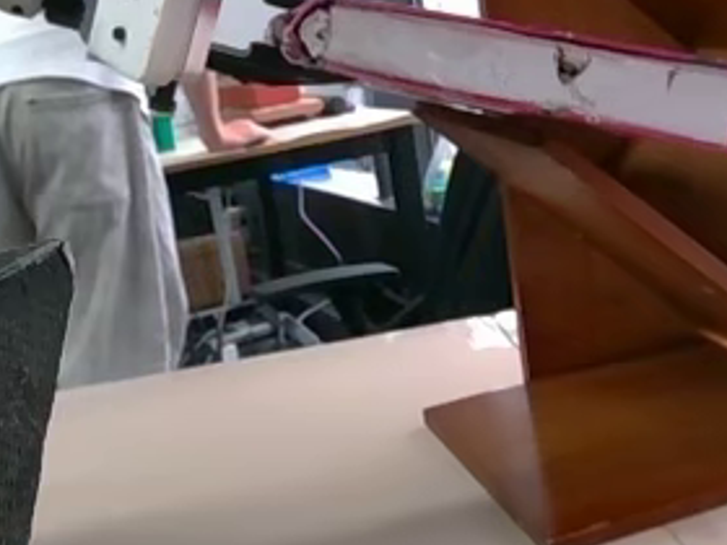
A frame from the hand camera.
What is the true 3D distance from the point at (424, 400) to the point at (650, 517)?
around 17.9 cm
Which of the point at (424, 400) and the book at (520, 63) is the camera farther from?
the point at (424, 400)
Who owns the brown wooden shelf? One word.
Unknown
Depth reading at the point at (263, 45)?
around 40.8 cm
So how far is the point at (263, 45) from the book at (520, 63)?
around 10.3 cm
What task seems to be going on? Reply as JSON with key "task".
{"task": "moving a book at a wooden shelf"}
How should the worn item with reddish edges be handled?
Grip it firmly but gently, so its worn edges aren't damaged further.
